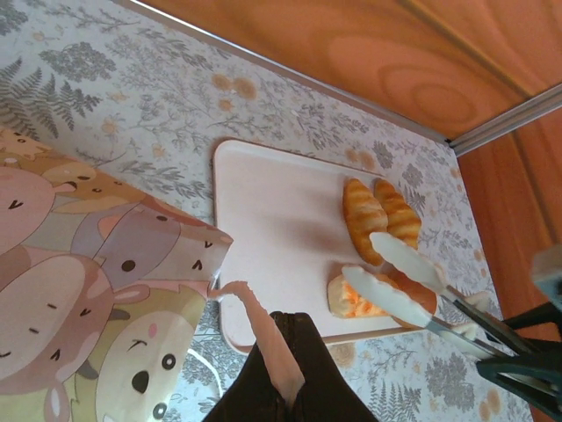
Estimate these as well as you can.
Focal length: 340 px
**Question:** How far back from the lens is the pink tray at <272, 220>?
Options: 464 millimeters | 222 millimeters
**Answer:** 464 millimeters

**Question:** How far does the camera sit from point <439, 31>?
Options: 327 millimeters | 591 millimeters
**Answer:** 591 millimeters

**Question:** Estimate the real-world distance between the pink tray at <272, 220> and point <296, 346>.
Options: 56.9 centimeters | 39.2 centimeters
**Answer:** 39.2 centimeters

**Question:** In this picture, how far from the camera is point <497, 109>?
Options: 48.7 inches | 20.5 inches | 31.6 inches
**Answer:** 31.6 inches

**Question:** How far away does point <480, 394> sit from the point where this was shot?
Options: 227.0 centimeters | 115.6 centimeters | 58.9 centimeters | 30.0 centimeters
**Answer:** 58.9 centimeters

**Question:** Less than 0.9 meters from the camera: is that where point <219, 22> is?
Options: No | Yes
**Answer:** Yes

